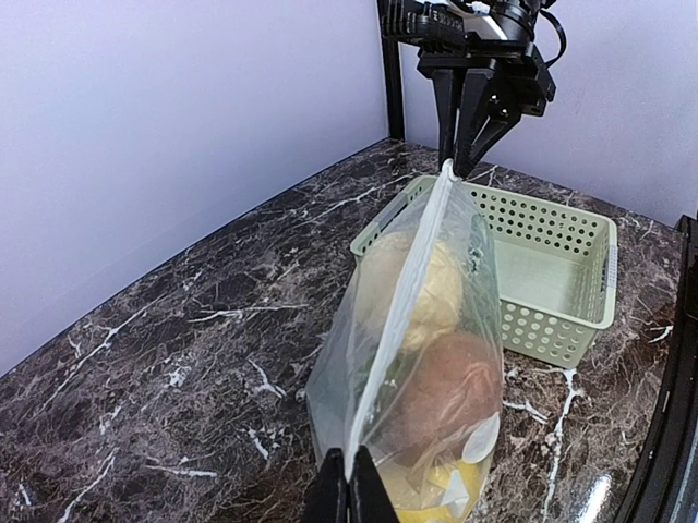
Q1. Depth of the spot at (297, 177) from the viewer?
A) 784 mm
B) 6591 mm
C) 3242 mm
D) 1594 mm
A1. A)

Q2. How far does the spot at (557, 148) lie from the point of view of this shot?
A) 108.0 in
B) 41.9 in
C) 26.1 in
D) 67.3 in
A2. C)

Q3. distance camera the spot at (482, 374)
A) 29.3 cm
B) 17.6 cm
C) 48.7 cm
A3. B)

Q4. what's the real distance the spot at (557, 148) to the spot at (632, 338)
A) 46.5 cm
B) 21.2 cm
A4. A)

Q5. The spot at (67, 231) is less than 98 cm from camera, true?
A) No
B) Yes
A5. B)

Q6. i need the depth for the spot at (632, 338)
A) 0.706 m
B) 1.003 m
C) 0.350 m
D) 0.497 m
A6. C)

